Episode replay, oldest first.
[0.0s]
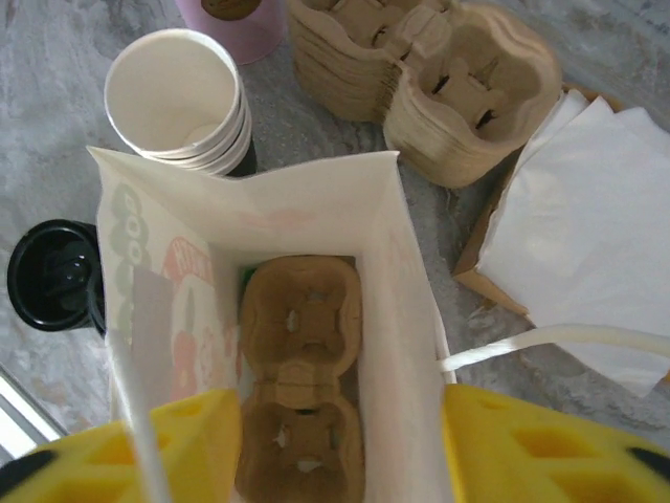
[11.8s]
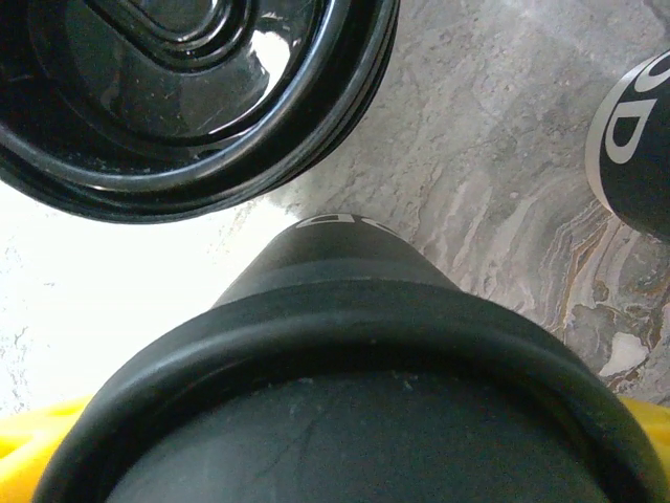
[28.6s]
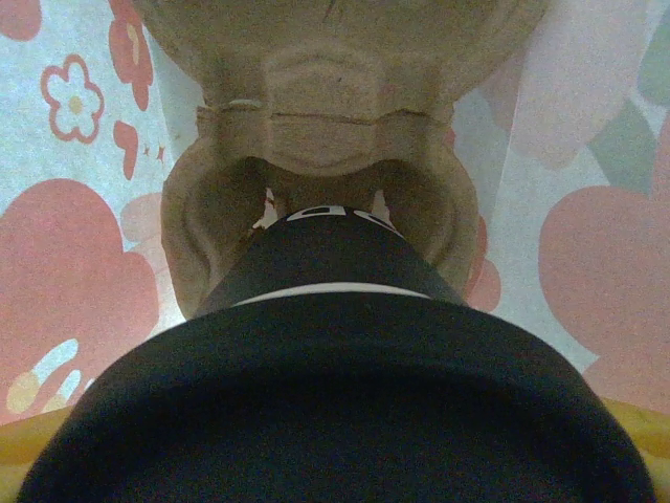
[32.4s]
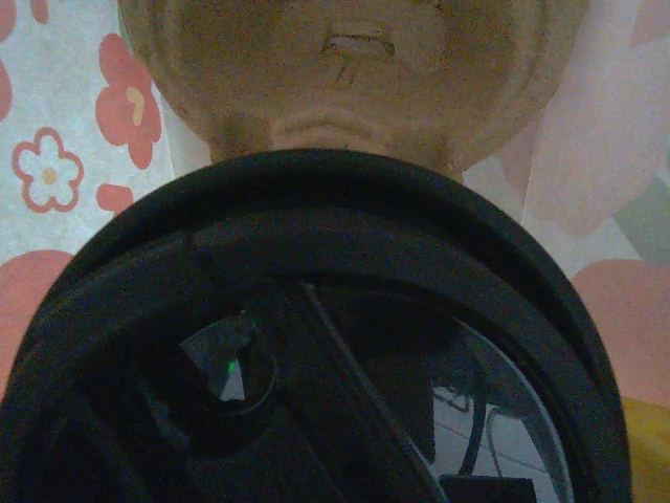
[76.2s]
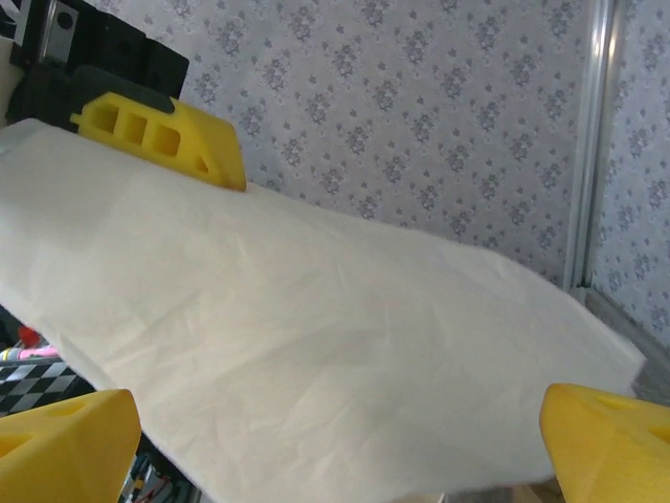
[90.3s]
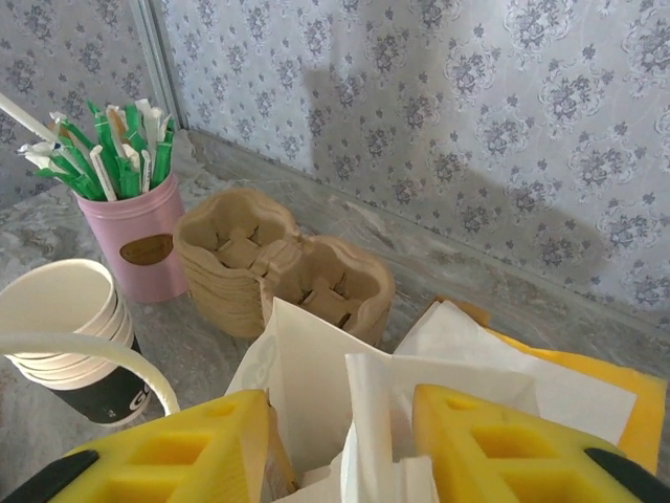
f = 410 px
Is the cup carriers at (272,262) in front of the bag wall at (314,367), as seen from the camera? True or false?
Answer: false
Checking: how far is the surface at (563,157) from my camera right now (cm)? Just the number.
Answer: 47.7
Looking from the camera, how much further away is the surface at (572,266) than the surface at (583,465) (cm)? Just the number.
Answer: 48.8
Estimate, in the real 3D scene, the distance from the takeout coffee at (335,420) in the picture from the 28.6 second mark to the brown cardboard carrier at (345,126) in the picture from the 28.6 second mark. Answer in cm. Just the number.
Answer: 10.8
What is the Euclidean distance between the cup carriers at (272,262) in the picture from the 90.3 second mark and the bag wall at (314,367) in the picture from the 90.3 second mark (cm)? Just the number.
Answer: 20.3
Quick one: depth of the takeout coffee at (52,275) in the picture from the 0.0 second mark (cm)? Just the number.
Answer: 34.0
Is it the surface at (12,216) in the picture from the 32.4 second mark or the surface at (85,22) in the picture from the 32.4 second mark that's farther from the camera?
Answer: surface at (12,216) in the picture from the 32.4 second mark
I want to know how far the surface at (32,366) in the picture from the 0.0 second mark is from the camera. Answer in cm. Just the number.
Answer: 38.1
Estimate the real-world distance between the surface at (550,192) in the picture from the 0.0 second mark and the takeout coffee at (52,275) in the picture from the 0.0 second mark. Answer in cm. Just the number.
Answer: 43.9
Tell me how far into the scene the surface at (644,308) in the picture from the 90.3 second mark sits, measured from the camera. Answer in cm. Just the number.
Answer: 51.8
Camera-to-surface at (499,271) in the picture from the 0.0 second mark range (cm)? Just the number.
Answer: 34.5
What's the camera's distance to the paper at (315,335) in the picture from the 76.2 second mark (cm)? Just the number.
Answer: 13.9
